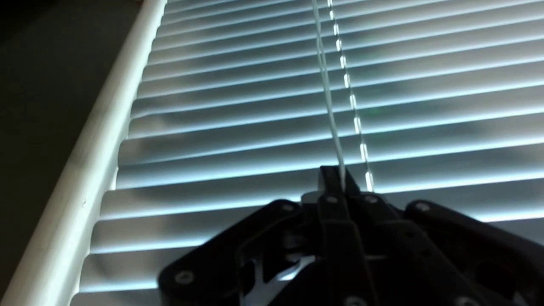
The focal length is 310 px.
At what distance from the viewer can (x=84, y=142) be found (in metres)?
0.292

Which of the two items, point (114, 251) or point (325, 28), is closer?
point (114, 251)

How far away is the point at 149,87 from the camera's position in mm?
345

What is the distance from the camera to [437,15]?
328 millimetres

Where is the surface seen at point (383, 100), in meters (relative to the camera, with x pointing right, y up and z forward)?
(0.096, 0.047, 0.273)

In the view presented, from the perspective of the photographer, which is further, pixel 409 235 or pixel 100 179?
pixel 100 179

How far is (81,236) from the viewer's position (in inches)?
9.32

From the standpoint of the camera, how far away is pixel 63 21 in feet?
1.661

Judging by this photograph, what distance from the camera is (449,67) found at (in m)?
0.283

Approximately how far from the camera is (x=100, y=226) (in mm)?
246

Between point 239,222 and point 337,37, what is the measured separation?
0.284 m

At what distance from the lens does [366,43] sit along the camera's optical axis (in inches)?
12.70

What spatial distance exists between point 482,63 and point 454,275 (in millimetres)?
270

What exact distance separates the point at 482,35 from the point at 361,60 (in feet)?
0.380

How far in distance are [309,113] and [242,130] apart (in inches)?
2.47

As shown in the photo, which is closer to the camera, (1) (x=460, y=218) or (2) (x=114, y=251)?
(1) (x=460, y=218)

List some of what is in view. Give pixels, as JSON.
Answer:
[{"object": "white rope", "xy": [329, 103]}]

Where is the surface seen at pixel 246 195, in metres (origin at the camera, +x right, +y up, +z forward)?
(-0.022, -0.033, 0.245)
